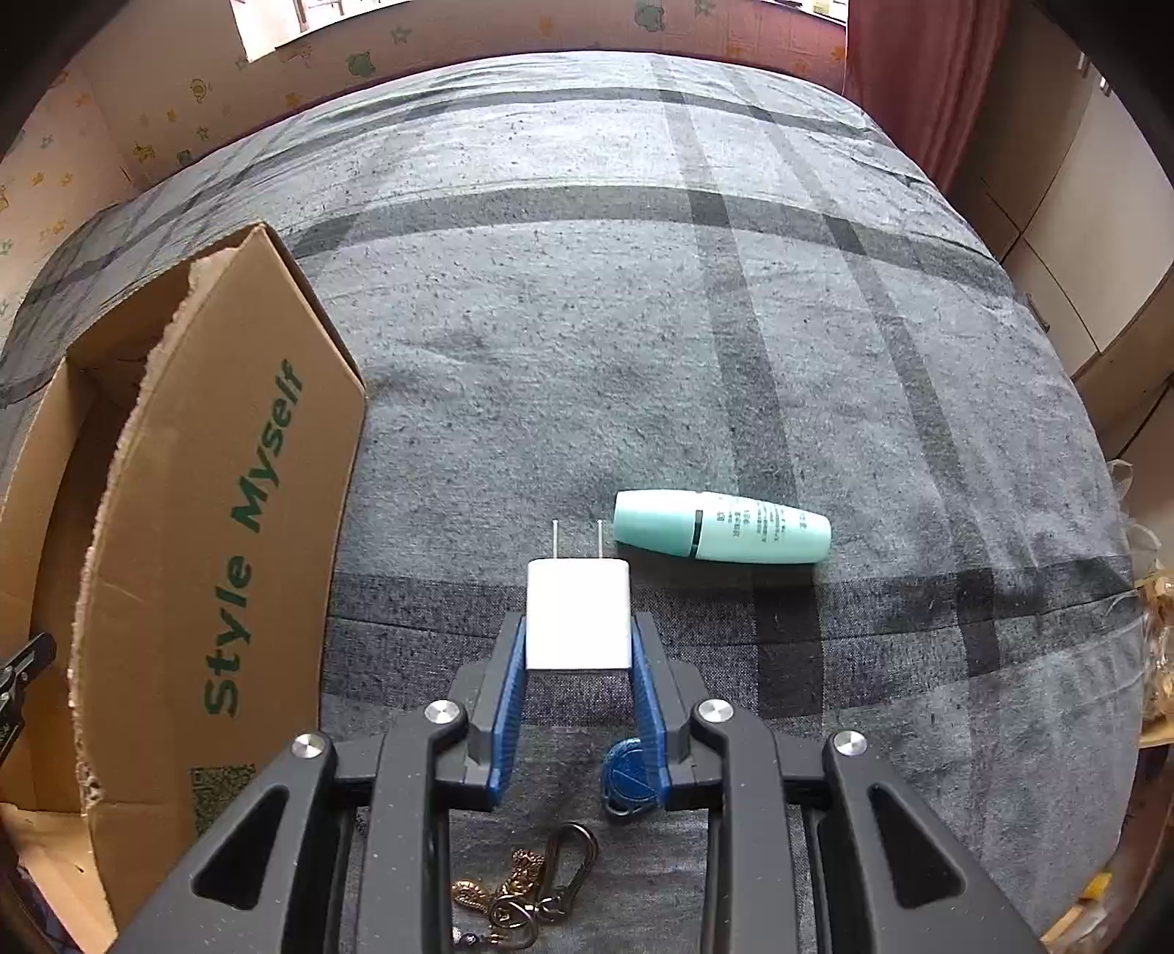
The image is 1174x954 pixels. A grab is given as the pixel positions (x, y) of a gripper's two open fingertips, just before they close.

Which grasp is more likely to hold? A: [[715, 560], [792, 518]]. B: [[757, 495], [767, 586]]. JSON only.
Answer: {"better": "B", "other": "too_narrow"}

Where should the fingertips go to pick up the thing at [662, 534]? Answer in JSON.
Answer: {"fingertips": [[721, 591], [721, 481]]}

